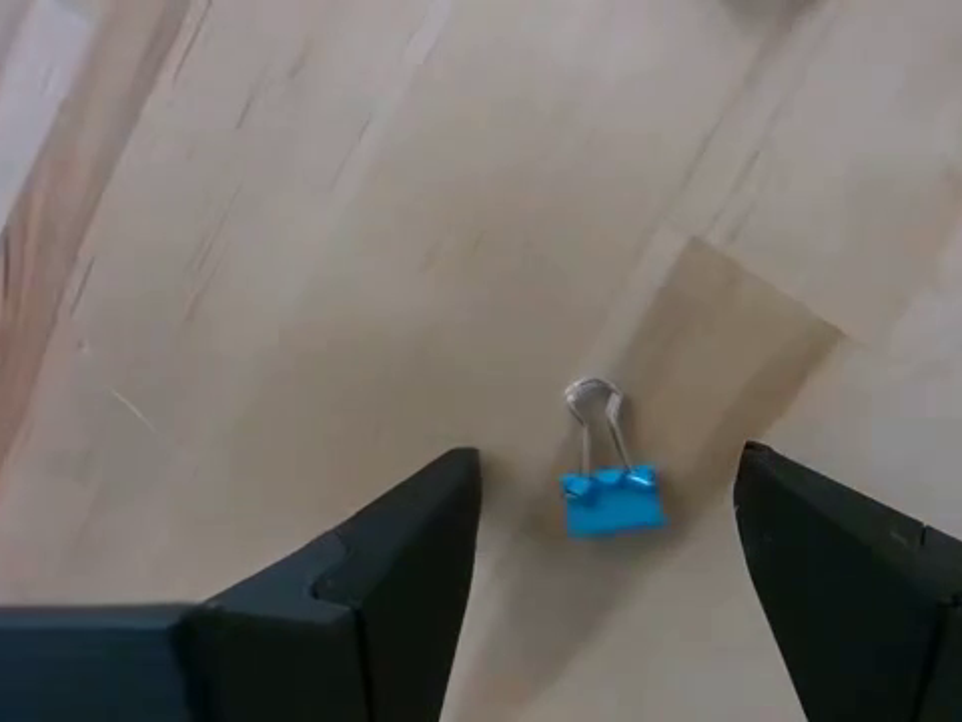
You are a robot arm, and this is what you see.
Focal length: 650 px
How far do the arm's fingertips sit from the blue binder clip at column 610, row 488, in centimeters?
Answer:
About 0.3 cm.
